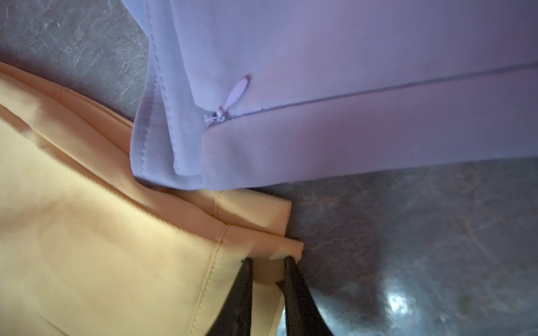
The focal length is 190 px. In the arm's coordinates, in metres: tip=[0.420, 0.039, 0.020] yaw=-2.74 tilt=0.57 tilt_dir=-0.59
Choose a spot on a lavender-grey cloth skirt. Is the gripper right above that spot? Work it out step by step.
Lavender-grey cloth skirt: at (320, 87)
Going straight down, the gripper lands at: (267, 271)
Error right in the picture ≈ 0.027 m
Error up in the picture ≈ 0.079 m
Picture right, in the arm's axes = (cos(yaw), sin(yaw)) = (cos(-2.74), sin(-2.74)) = (-0.920, -0.391)
Picture up, in the arm's axes = (-sin(yaw), cos(yaw)) = (0.391, -0.920)
Move = error right · picture right + error up · picture up = 0.027 · (-0.920, -0.391) + 0.079 · (0.391, -0.920) = (0.006, -0.083) m
Goal = tip + move = (0.420, 0.039) + (0.006, -0.083) = (0.426, -0.044) m
Length of the move = √(0.006² + (-0.083)²) = 0.083 m
Lined up (within 0.02 m)? 0.083 ≥ 0.02, so no
